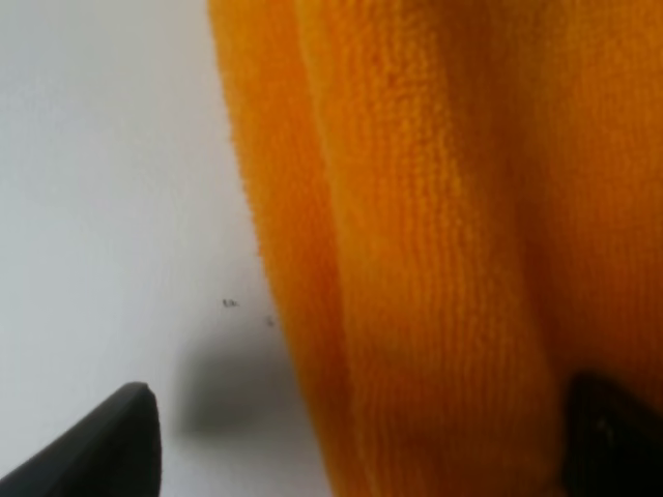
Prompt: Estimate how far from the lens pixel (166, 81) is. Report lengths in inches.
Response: Looks like 4.6 inches.

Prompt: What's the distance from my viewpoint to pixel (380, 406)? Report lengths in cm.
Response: The depth is 9.9 centimetres.

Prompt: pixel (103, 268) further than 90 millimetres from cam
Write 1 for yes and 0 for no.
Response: 1

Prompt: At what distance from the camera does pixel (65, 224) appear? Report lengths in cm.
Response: 12.1 centimetres.

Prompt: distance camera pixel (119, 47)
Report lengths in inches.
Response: I'd say 4.6 inches.

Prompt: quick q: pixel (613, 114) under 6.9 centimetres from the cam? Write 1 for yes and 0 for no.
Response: 0

